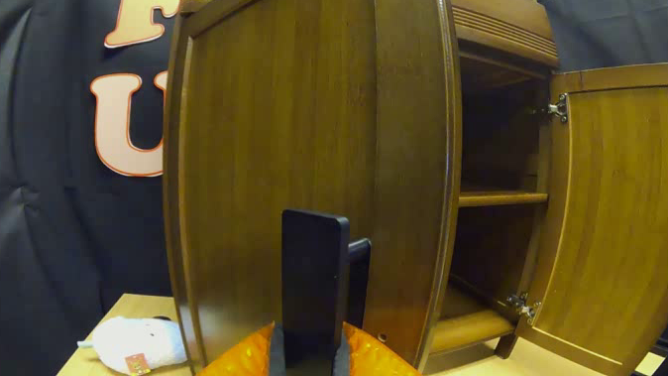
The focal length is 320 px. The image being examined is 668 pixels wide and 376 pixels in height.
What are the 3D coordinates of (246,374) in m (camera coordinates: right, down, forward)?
(-0.028, 0.074, 0.089)

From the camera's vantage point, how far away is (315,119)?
17.7cm

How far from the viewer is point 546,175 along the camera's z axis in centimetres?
43.9

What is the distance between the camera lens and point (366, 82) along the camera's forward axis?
152mm

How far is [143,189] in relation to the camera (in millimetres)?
754

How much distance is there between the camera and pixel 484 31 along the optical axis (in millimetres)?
361

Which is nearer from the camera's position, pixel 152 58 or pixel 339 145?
pixel 339 145

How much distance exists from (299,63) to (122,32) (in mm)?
849

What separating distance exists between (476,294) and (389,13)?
671mm

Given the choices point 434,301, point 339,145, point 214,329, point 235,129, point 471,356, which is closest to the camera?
point 434,301

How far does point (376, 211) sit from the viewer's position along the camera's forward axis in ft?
0.485

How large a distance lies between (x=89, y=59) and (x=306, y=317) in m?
0.981

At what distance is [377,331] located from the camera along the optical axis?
14.7 centimetres

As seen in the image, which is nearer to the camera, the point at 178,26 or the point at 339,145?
the point at 339,145

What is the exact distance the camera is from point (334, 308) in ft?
0.378

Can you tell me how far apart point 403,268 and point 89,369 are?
0.621m

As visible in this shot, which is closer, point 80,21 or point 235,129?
point 235,129

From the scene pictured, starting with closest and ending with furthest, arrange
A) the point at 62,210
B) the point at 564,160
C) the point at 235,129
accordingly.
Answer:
the point at 235,129 < the point at 564,160 < the point at 62,210

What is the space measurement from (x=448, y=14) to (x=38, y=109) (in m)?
1.005

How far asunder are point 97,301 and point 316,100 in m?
1.059

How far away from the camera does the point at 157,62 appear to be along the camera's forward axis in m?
0.697

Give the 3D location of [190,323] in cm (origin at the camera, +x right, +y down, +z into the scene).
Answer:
(-17.0, 19.1, 32.6)

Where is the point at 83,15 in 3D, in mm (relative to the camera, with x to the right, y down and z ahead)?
(-752, -609, 602)
